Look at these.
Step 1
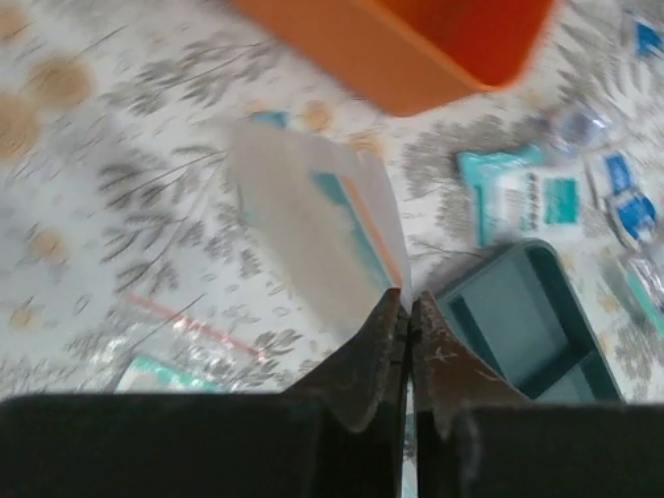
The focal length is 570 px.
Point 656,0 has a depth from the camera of 17.2 in.
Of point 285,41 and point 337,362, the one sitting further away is point 285,41.
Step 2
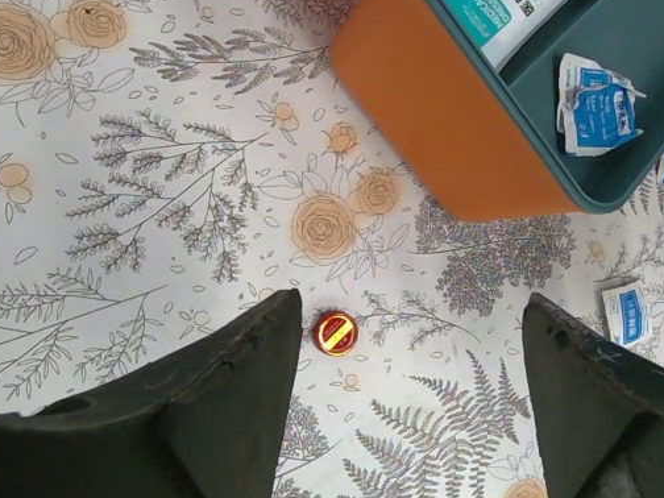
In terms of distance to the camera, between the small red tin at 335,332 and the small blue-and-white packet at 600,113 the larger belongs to the small red tin.
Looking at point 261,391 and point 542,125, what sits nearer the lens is point 261,391.
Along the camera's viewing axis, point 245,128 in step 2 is 13.0 in out.
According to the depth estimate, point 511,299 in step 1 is 16.3 in from the camera.
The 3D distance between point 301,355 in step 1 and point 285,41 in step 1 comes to 7.7 in.
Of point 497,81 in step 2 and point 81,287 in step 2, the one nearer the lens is point 497,81 in step 2.
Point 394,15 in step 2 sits 9.9 in from the camera.
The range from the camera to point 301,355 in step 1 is 14.8 in.
